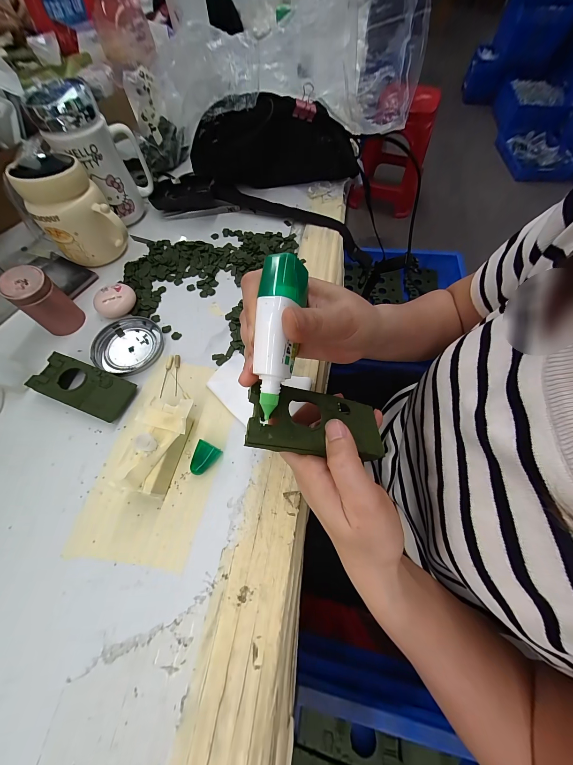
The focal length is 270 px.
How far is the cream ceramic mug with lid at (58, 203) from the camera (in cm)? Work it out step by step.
Endpoints: (36, 158), (111, 263)
Physical size ≈ 16.6 cm
Size in pixels = √((111 − 36)² + (263 − 158)²) = 129 px
Distance from the camera = focal length × physical size ÷ size in pixels = 270 × 16.6 ÷ 129 = 34.7 cm
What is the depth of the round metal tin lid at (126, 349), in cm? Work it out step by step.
Endpoints: (91, 345), (164, 345)
Physical size ≈ 8.7 cm
Size in pixels = 164 − 91 = 73 px
Distance from the camera = focal length × physical size ÷ size in pixels = 270 × 8.7 ÷ 73 = 32.2 cm
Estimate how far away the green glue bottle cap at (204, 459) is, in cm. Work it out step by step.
Endpoints: (211, 444), (195, 475)
Physical size ≈ 3.3 cm
Size in pixels = √((211 − 195)² + (475 − 444)²) = 35 px
Distance from the camera = focal length × physical size ÷ size in pixels = 270 × 3.3 ÷ 35 = 25.5 cm
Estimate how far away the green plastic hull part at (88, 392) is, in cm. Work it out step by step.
Endpoints: (32, 375), (122, 414)
Physical size ≈ 10.6 cm
Size in pixels = √((122 − 32)² + (414 − 375)²) = 98 px
Distance from the camera = focal length × physical size ÷ size in pixels = 270 × 10.6 ÷ 98 = 29.2 cm
